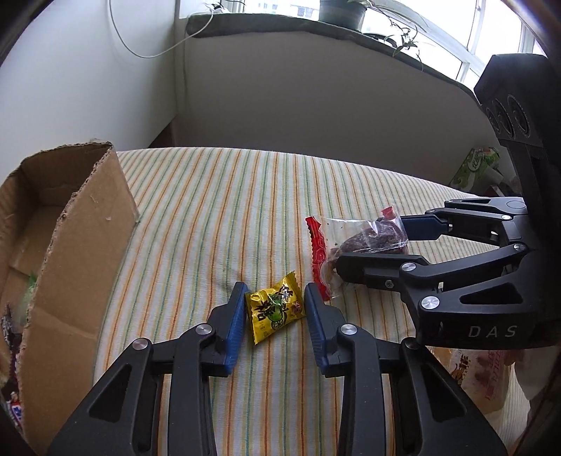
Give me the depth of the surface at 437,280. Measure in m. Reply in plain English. Measured from the camera, the surface at 437,280 is 0.068 m away.
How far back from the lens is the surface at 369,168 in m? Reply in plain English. The depth of the surface at 369,168 is 0.223 m.
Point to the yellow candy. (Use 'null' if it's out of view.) 275,311
